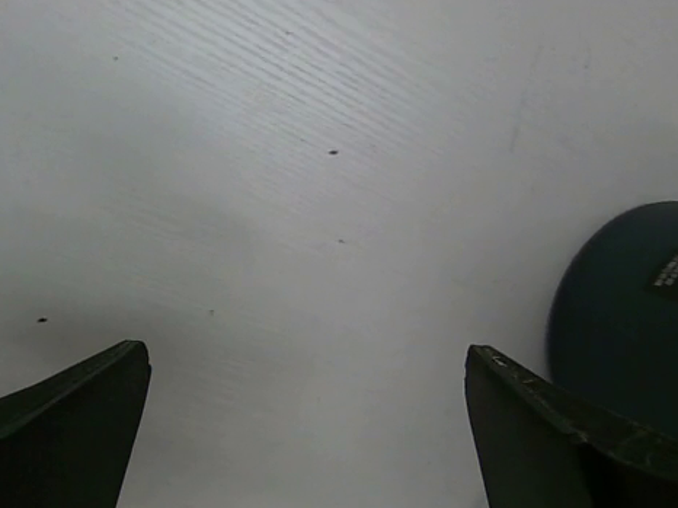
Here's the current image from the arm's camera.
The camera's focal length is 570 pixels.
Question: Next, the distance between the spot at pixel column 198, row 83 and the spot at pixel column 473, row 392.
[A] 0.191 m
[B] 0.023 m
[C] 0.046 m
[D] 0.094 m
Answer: [A] 0.191 m

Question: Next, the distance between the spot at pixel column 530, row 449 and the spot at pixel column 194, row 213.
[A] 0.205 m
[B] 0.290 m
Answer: [A] 0.205 m

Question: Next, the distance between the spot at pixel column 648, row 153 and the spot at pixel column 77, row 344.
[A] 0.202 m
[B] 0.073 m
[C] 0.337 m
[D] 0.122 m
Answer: [C] 0.337 m

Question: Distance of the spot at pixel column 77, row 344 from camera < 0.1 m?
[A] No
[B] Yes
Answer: [A] No

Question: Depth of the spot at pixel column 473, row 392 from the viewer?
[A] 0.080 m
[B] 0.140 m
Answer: [B] 0.140 m

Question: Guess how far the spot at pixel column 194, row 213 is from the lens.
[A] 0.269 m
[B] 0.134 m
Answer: [A] 0.269 m

